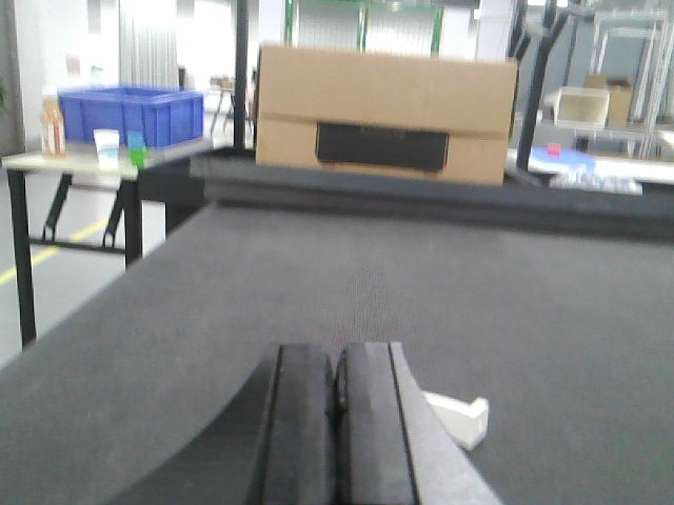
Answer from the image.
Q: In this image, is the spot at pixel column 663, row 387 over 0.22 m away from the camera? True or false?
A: True
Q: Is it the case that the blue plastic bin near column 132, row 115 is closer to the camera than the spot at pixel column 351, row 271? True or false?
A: False
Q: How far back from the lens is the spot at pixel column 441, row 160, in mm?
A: 962 mm
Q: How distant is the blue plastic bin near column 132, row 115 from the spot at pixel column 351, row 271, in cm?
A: 104.0 cm
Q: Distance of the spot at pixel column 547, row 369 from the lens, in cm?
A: 47.8 cm
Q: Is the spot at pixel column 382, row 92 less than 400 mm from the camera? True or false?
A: False
